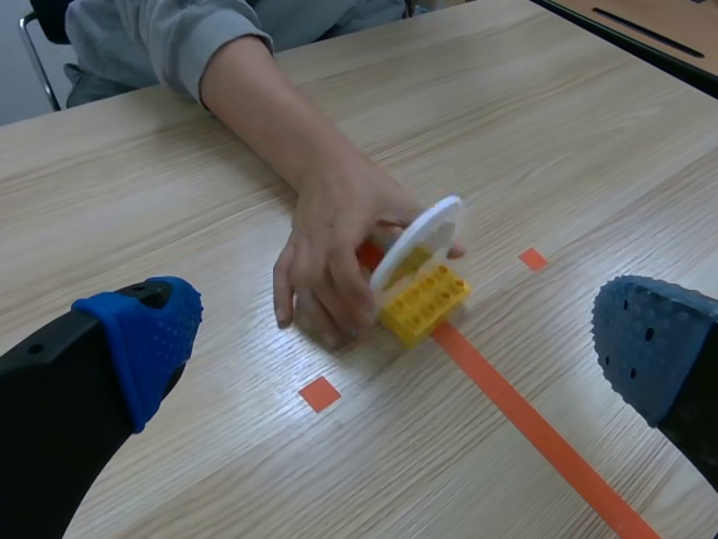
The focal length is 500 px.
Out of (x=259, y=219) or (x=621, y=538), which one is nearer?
(x=621, y=538)

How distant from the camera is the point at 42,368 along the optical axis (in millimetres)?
71

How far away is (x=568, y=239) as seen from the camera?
1.410 feet

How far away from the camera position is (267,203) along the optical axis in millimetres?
420

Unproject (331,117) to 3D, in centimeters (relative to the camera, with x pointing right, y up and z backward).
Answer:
(-2.7, 15.3, -50.2)

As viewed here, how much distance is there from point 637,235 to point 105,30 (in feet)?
1.832

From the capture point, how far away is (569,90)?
58.1 centimetres

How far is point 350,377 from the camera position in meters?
0.330

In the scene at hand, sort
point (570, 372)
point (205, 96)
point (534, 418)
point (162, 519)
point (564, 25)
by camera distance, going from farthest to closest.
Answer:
point (564, 25), point (205, 96), point (570, 372), point (534, 418), point (162, 519)

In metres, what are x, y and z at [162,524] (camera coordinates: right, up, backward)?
(-0.107, -0.138, -0.265)

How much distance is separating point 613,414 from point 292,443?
21.5cm

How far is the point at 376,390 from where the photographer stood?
32.6 cm

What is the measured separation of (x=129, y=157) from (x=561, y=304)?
0.386m

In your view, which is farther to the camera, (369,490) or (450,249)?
(450,249)

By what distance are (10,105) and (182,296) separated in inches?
37.99

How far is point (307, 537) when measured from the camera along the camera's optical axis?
0.268 metres

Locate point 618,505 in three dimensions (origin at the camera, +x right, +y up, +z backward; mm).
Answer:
(157, -143, -295)

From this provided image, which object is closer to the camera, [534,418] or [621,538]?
[621,538]

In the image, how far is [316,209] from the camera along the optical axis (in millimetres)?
359

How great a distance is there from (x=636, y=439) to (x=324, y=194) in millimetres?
269

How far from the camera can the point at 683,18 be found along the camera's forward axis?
2.556 ft

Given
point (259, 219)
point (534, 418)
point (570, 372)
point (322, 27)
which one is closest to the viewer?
point (534, 418)

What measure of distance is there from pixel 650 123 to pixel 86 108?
593mm
